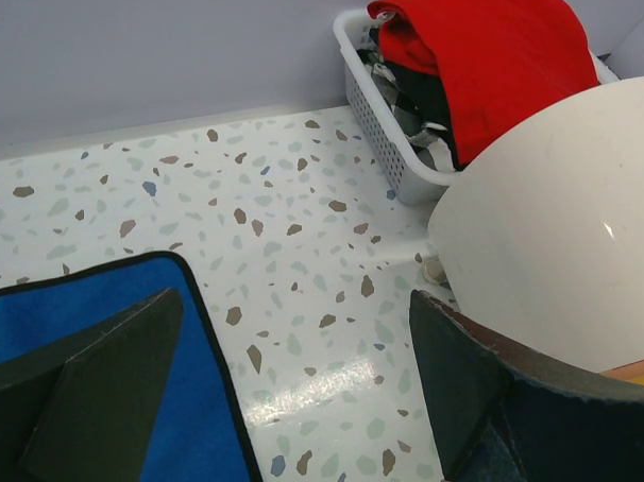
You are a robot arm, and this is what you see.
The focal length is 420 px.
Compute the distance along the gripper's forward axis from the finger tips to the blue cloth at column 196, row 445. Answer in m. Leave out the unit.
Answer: 0.012
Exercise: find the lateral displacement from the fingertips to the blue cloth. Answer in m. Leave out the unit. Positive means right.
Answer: -0.090
